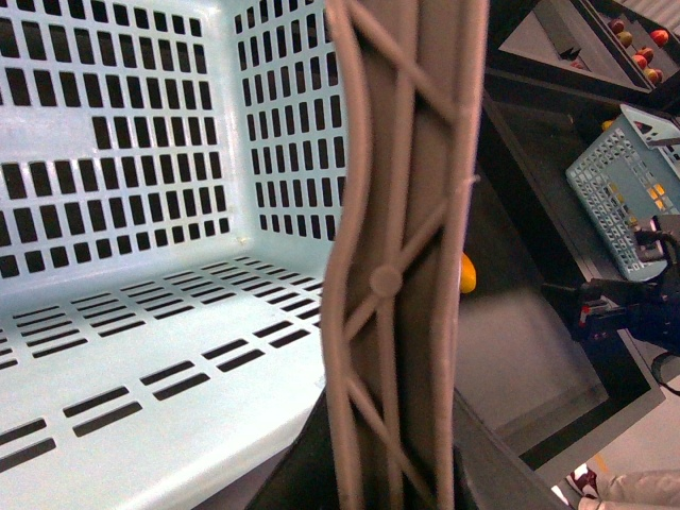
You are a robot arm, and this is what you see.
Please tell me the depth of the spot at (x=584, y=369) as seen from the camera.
~751 mm
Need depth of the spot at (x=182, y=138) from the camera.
~321 mm
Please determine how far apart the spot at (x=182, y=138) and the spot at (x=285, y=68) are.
~94 mm
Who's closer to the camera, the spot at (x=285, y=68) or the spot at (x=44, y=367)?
The spot at (x=44, y=367)
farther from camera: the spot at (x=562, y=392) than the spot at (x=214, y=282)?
Yes
